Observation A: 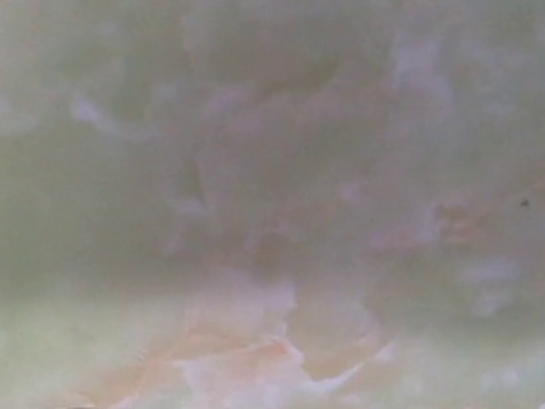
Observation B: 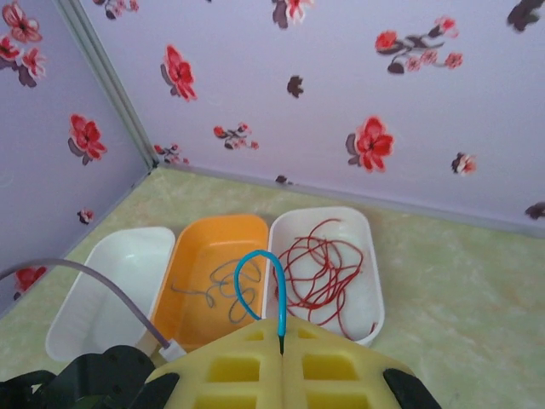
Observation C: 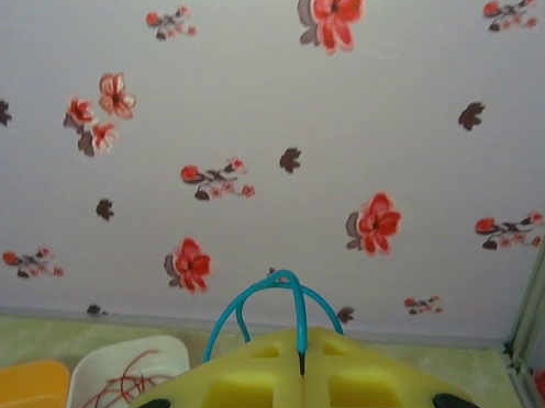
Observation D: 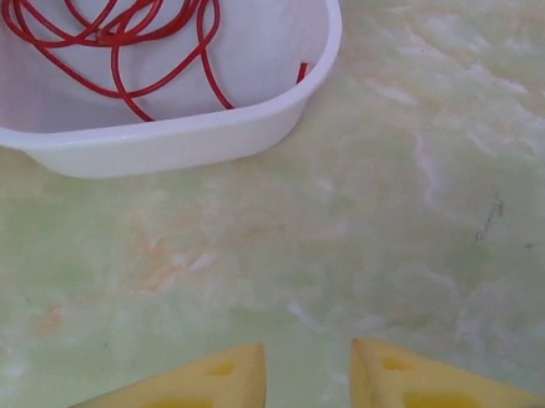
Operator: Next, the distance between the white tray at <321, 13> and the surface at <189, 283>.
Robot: About 0.14 m.
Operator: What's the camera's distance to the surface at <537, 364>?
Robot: About 0.22 m.
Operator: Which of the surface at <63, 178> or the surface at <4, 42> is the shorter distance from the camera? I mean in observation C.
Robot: The surface at <4, 42>.
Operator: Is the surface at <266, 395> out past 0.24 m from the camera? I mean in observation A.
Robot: No.
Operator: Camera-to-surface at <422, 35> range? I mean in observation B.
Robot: About 0.46 m.
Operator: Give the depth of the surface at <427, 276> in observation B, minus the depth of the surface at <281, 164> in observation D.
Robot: 0.28 m.
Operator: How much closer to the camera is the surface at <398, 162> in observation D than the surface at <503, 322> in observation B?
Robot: 0.20 m.
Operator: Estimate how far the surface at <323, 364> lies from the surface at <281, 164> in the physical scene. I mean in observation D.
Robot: About 0.10 m.
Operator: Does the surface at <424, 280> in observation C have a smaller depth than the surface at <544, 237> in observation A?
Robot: No.
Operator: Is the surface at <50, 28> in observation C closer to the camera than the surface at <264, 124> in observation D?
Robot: No.
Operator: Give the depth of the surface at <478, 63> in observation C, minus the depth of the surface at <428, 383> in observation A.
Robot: 0.39 m.
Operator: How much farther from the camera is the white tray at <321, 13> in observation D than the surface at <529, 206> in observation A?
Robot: 0.04 m.
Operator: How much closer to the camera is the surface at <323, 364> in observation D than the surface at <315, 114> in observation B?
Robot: 0.40 m.
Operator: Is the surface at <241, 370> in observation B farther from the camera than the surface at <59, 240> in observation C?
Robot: No.
